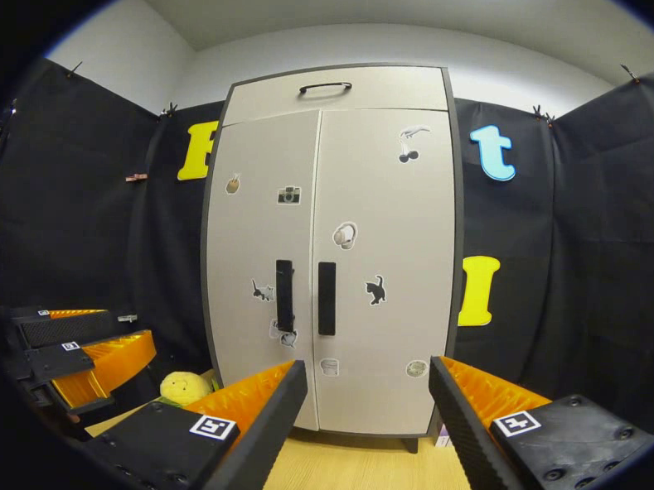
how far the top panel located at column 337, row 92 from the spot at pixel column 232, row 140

26.4 cm

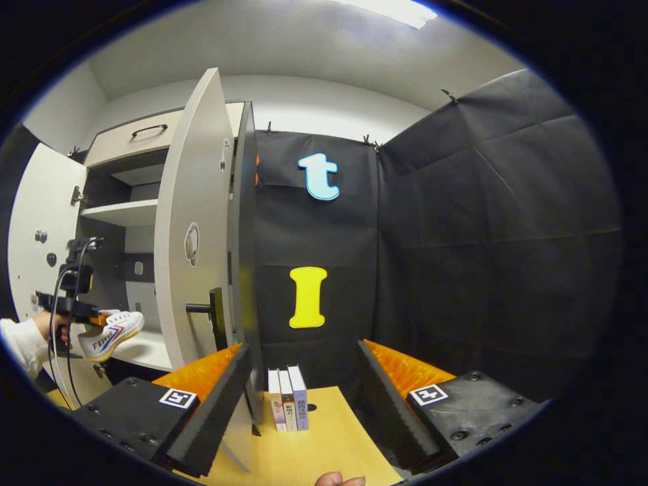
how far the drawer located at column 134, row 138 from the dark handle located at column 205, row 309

58.5 cm

